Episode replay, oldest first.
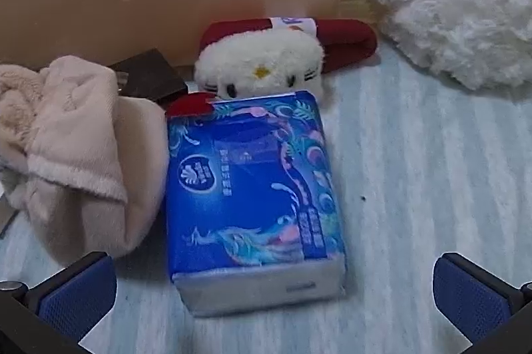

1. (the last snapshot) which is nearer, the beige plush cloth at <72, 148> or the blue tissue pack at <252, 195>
The beige plush cloth
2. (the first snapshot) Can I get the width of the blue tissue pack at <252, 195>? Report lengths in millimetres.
68 mm
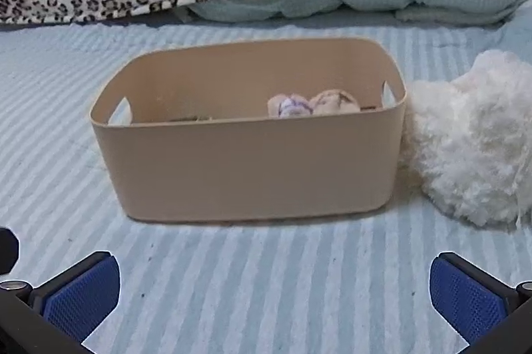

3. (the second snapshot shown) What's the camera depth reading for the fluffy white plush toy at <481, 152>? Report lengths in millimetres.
425 mm
